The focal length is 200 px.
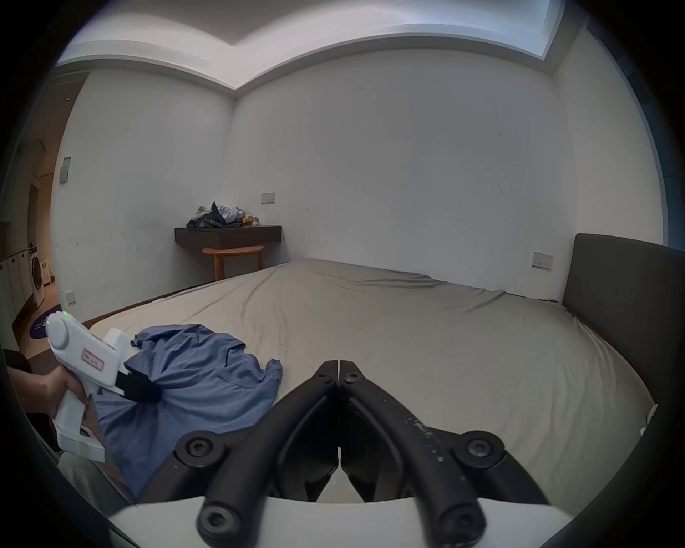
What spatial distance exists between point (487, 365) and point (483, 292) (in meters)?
0.78

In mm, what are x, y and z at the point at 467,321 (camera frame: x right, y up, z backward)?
(482, -180, -676)

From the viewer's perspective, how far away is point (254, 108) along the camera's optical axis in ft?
5.04

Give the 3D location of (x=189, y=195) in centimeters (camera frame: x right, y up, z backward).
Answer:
(-155.6, 80.1, -156.6)

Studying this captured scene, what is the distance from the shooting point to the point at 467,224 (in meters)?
1.09

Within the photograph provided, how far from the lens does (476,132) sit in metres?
0.91

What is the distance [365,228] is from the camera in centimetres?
137.1

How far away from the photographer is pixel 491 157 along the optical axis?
918 millimetres

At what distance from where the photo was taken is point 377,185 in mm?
1273

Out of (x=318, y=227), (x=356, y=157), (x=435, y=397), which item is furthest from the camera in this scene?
(x=318, y=227)

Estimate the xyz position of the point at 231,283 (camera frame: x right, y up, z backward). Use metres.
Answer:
(-0.556, -0.042, -0.910)

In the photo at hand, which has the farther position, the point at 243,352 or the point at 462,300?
the point at 462,300

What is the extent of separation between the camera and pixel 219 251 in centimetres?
111.8

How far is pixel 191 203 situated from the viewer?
5.269ft

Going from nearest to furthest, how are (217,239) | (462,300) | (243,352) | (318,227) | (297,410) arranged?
1. (297,410)
2. (243,352)
3. (462,300)
4. (217,239)
5. (318,227)

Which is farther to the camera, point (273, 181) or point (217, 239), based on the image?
point (273, 181)

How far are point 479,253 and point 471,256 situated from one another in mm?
55

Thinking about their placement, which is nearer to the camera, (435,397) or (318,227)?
(435,397)

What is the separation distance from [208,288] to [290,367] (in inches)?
25.77

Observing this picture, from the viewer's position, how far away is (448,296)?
0.94 metres

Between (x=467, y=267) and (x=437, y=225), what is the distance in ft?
1.09

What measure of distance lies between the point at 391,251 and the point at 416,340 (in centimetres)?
85.7

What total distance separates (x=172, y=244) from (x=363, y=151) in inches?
75.60
